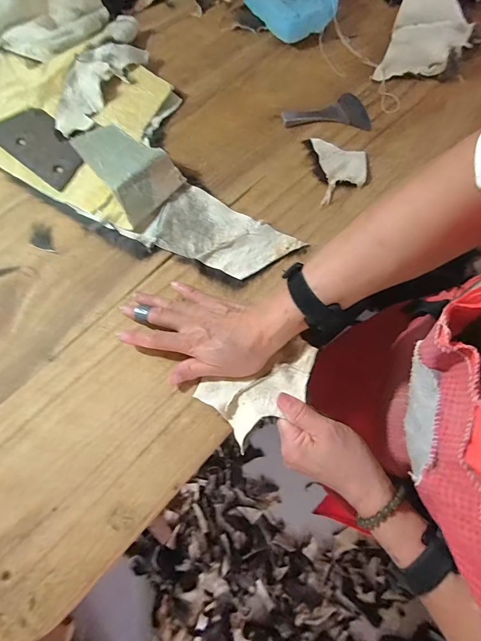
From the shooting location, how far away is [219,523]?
1210 millimetres

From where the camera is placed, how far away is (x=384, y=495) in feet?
1.057

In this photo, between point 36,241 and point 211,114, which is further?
point 211,114

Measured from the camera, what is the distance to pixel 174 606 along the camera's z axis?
110.9cm

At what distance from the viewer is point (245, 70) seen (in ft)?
2.013

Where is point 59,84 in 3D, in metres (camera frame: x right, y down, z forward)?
(-0.285, -0.372, 0.559)

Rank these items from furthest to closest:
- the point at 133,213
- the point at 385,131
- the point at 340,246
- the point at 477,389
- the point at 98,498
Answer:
the point at 385,131, the point at 133,213, the point at 98,498, the point at 340,246, the point at 477,389

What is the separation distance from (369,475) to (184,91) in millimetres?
623

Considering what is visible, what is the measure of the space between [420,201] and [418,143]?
36.1 centimetres

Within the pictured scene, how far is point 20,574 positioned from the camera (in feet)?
1.091

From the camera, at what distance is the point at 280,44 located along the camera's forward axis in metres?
0.620

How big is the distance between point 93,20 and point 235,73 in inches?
10.10

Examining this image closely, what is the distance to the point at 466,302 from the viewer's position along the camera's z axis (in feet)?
0.713

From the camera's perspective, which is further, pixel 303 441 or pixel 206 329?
pixel 206 329

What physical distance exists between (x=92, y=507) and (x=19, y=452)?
0.318ft

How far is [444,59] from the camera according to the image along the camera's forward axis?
22.63 inches

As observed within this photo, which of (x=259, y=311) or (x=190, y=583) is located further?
(x=190, y=583)

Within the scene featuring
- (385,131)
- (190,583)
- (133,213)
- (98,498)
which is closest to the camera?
(98,498)

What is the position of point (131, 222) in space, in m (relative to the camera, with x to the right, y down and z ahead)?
(-0.141, -0.127, 0.463)

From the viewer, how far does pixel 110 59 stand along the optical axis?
1.809 ft

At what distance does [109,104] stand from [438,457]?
2.075ft

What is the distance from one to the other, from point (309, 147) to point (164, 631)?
135.7 cm

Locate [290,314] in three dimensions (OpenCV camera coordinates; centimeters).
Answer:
(4.8, -0.6, 34.4)
